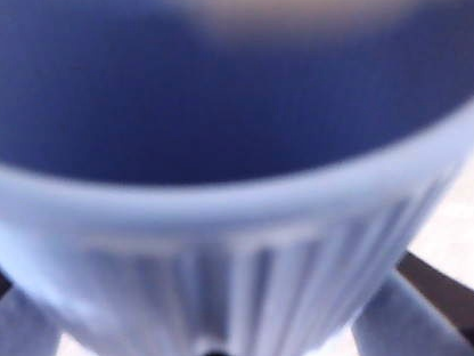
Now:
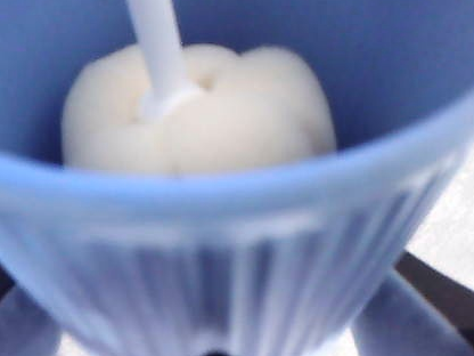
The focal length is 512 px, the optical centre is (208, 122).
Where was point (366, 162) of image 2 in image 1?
moved
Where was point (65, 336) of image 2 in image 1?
on the gripper
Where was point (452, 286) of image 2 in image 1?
on the gripper
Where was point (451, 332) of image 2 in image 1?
on the gripper
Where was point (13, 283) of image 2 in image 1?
on the gripper
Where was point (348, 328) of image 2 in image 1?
on the gripper
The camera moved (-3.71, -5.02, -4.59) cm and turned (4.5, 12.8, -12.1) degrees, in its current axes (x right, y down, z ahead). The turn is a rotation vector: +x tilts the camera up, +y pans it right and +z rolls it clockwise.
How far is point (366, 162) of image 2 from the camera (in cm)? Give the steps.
Match in image 1: it moved, so can't triangulate
Depth ≈ 6.1 cm
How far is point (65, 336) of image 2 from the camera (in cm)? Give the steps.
Match in image 1: it moves with the camera, so can't triangulate
Depth ≈ 5.6 cm
